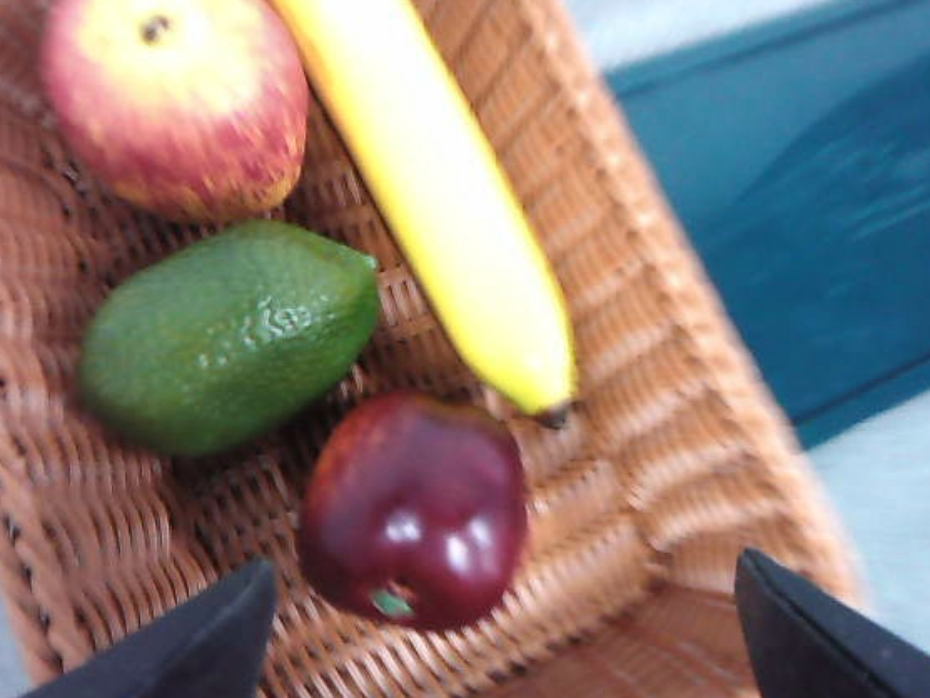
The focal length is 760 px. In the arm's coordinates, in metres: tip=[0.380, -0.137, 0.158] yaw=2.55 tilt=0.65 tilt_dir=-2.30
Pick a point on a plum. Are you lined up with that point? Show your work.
Plum: at (414, 511)
Spot straight below the gripper: (482, 589)
Error right in the picture ≈ -0.018 m
Error up in the picture ≈ 0.018 m
Picture right, in the arm's axes = (cos(yaw), sin(yaw)) = (cos(2.55), sin(2.55)) = (-0.830, 0.558)
Picture up, in the arm's axes = (-sin(yaw), cos(yaw)) = (-0.558, -0.830)
Move = error right × picture right + error up × picture up = -0.018 × (-0.830, 0.558) + 0.018 × (-0.558, -0.830) = (0.005, -0.025) m
New position = tip + move = (0.380, -0.137) + (0.005, -0.025) = (0.385, -0.162) m
Distance to move = √(0.005² + (-0.025)²) = 0.025 m
Lined up (within 0.02 m)? 0.025 ≥ 0.02, so no
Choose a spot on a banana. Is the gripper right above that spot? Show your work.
Banana: at (438, 192)
Spot straight below the gripper: (482, 589)
Error right in the picture ≈ -0.014 m
Error up in the picture ≈ 0.116 m
Picture right, in the arm's axes = (cos(yaw), sin(yaw)) = (cos(2.55), sin(2.55)) = (-0.830, 0.558)
Picture up, in the arm's axes = (-sin(yaw), cos(yaw)) = (-0.558, -0.830)
Move = error right × picture right + error up × picture up = -0.014 × (-0.830, 0.558) + 0.116 × (-0.558, -0.830) = (-0.053, -0.104) m
New position = tip + move = (0.380, -0.137) + (-0.053, -0.104) = (0.327, -0.241) m
Distance to move = √((-0.053)² + (-0.104)²) = 0.117 m
Lined up (within 0.02 m)? 0.117 ≥ 0.02, so no
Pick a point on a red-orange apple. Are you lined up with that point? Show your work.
Red-orange apple: at (171, 92)
Spot straight below the gripper: (482, 589)
Error right in the picture ≈ -0.083 m
Error up in the picture ≈ 0.124 m
Picture right, in the arm's axes = (cos(yaw), sin(yaw)) = (cos(2.55), sin(2.55)) = (-0.830, 0.558)
Picture up, in the arm's axes = (-sin(yaw), cos(yaw)) = (-0.558, -0.830)
Move = error right × picture right + error up × picture up = -0.083 × (-0.830, 0.558) + 0.124 × (-0.558, -0.830) = (0.000, -0.149) m
New position = tip + move = (0.380, -0.137) + (0.000, -0.149) = (0.380, -0.286) m
Distance to move = √(0.000² + (-0.149)²) = 0.149 m
Lined up (within 0.02 m)? 0.149 ≥ 0.02, so no
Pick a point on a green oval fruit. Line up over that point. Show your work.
Green oval fruit: at (231, 334)
Spot straight below the gripper: (482, 589)
Error right in the picture ≈ -0.066 m
Error up in the picture ≈ 0.064 m
Picture right, in the arm's axes = (cos(yaw), sin(yaw)) = (cos(2.55), sin(2.55)) = (-0.830, 0.558)
Picture up, in the arm's axes = (-sin(yaw), cos(yaw)) = (-0.558, -0.830)
Move = error right × picture right + error up × picture up = -0.066 × (-0.830, 0.558) + 0.064 × (-0.558, -0.830) = (0.019, -0.090) m
New position = tip + move = (0.380, -0.137) + (0.019, -0.090) = (0.399, -0.227) m
Distance to move = √(0.019² + (-0.090)²) = 0.092 m
Lined up to begin with (within 0.02 m)? 0.092 ≥ 0.02, so no
